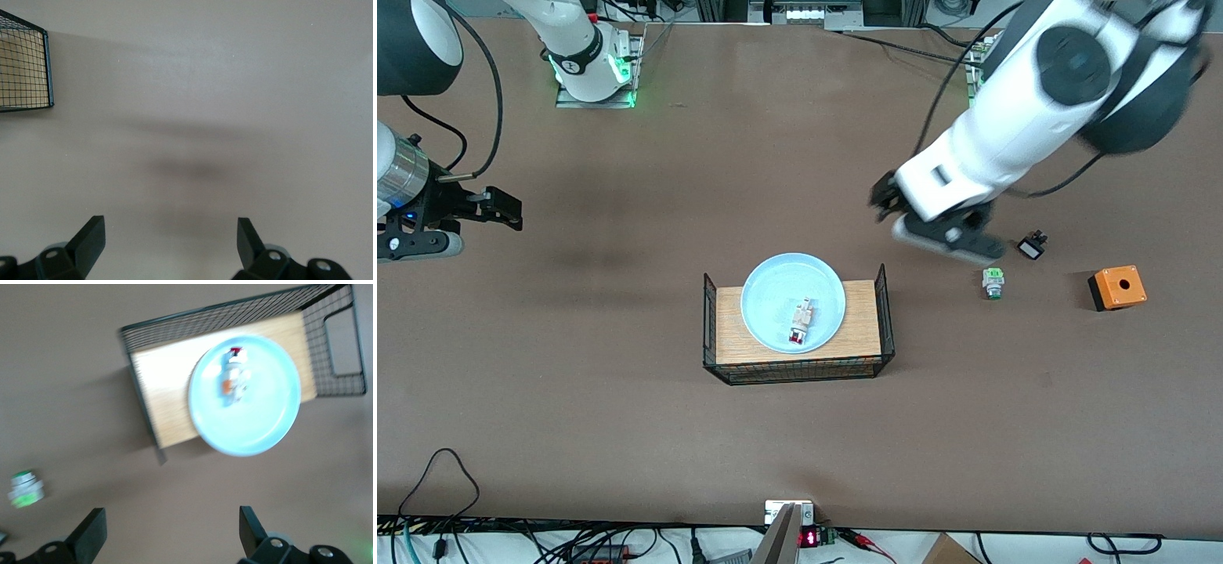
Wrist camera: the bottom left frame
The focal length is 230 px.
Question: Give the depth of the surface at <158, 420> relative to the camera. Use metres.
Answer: 0.348 m

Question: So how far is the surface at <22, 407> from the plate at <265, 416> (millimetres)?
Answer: 464 mm

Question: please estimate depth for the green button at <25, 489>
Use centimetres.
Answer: 43.8 cm

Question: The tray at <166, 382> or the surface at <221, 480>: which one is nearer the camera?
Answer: the tray at <166, 382>

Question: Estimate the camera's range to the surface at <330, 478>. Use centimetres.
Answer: 62.6 cm

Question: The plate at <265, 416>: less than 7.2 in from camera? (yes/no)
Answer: no

